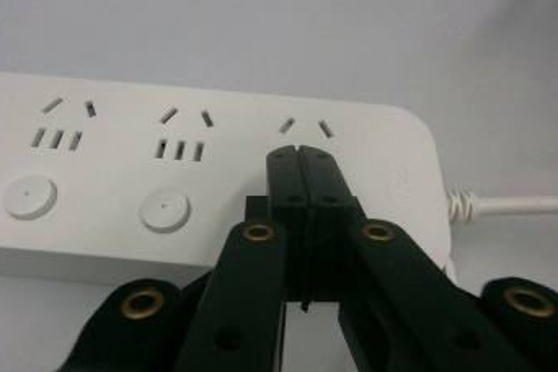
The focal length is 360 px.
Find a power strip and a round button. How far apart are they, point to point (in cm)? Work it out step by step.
Power strip: pixel (93, 175), depth ≈ 11.4 cm
Round button: pixel (31, 191), depth ≈ 10.9 cm
Offset in the image plane ≈ 1.8 cm
Depth offset = 11.4 − 10.9 = 0.5 cm
Straight-line distance = √(offset in the image plane² + depth offset²) = √(1.8² + 0.5²) = 1.9 cm
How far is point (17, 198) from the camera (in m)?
0.108
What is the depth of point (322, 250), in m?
0.083
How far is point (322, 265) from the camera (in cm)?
8.5
